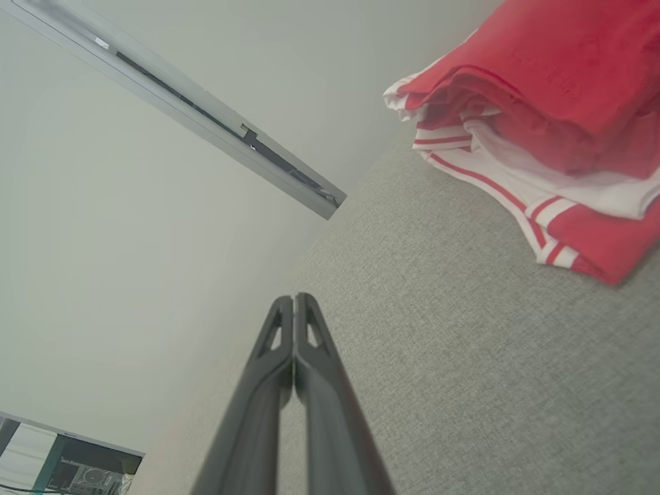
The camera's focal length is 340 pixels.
What's the 3D distance the surface at (x=599, y=289) to the surface at (x=579, y=89) (cm)? Reply in plain English.

Straight-line distance, the surface at (x=599, y=289) to the surface at (x=579, y=89): 9.6 centimeters.

What's the 3D distance the surface at (x=457, y=373) to the surface at (x=493, y=216) (cm)? Reply in plain English.

Straight-line distance, the surface at (x=457, y=373) to the surface at (x=493, y=216): 10.2 centimeters.

What's the 3D distance the surface at (x=567, y=463) to the surface at (x=105, y=70) (cm)? Reply in plain English.

Straight-line distance, the surface at (x=567, y=463) to the surface at (x=105, y=70): 75.4 centimeters.

Tell me which of the surface at (x=457, y=373) and the surface at (x=105, y=70) is more distant from the lens. Use a full sentence.

Of the surface at (x=457, y=373) and the surface at (x=105, y=70), the one with the larger depth is the surface at (x=105, y=70).

i need the depth for the surface at (x=493, y=216)
[cm] Use a full sentence.

From where the picture was taken, the surface at (x=493, y=216) is about 22.5 centimeters away.

